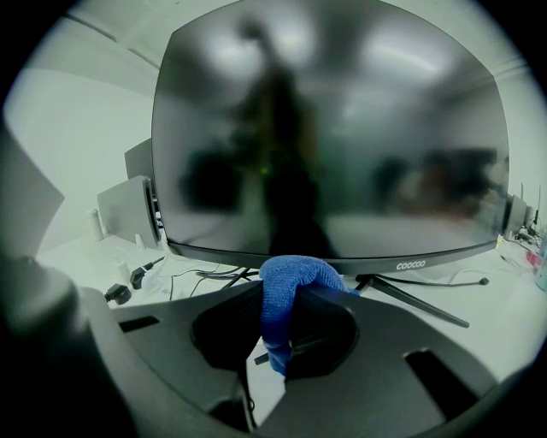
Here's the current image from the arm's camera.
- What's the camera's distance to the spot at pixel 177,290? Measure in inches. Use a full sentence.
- The spot at pixel 177,290 lies at roughly 7.4 inches from the camera.
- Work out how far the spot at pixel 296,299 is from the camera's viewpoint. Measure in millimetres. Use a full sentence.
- In camera coordinates, the spot at pixel 296,299 has a depth of 78 millimetres.
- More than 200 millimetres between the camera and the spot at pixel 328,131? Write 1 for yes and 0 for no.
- 0
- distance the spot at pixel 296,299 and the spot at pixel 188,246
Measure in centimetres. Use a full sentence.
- The estimated distance from the spot at pixel 188,246 to the spot at pixel 296,299 is 13.0 centimetres.
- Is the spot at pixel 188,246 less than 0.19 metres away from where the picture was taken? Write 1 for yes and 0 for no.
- 1
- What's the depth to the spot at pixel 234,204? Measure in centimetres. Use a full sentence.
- The distance from the camera to the spot at pixel 234,204 is 11.6 centimetres.
